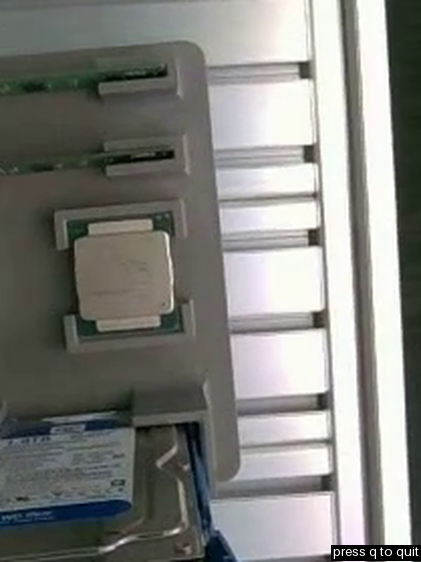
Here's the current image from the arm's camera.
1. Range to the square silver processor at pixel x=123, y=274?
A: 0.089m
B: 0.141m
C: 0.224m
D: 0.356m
D: 0.356m
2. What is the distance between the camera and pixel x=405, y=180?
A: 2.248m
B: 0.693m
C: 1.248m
C: 1.248m
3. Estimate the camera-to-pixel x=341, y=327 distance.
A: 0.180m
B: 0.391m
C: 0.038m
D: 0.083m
B: 0.391m
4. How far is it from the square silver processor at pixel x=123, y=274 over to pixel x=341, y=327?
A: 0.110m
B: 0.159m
A: 0.110m
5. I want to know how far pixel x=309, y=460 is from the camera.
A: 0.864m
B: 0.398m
B: 0.398m
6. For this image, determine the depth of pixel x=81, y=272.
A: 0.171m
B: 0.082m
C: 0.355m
C: 0.355m
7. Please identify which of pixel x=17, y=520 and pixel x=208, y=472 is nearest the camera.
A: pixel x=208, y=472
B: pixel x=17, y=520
B: pixel x=17, y=520
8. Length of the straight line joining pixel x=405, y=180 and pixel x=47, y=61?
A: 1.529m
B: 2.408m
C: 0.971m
C: 0.971m
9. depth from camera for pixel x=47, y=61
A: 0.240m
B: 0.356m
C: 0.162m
B: 0.356m
